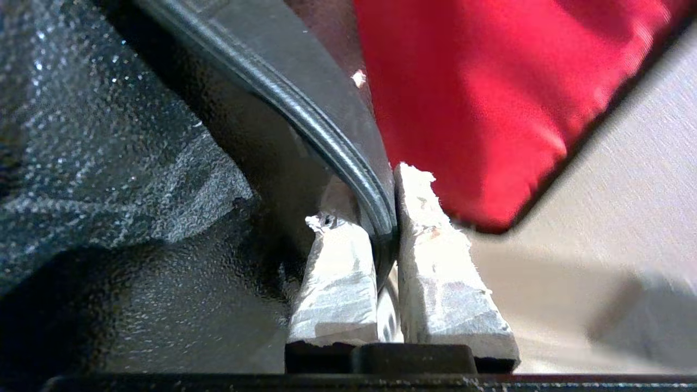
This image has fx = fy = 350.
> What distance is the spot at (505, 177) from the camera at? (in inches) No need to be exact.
10 inches
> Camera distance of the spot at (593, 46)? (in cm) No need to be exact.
17 centimetres
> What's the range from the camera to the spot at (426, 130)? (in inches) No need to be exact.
10 inches
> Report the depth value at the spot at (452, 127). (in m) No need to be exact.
0.24 metres
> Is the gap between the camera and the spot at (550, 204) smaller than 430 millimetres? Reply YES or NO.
YES
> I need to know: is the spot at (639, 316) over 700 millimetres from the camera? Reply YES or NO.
NO
